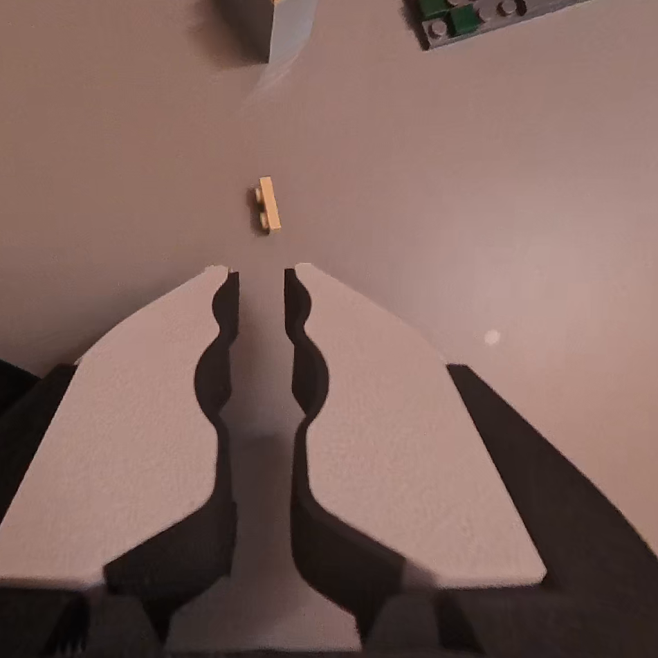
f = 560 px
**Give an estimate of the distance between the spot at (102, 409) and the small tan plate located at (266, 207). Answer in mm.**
96 millimeters

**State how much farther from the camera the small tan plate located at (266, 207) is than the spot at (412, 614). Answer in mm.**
102 millimeters

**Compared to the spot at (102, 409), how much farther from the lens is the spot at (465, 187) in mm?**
100 millimeters

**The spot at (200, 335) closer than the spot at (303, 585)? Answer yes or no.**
yes

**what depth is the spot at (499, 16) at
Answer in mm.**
184 millimeters

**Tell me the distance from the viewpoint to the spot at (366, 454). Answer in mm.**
80 millimeters

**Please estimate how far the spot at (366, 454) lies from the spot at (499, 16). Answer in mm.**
165 millimeters

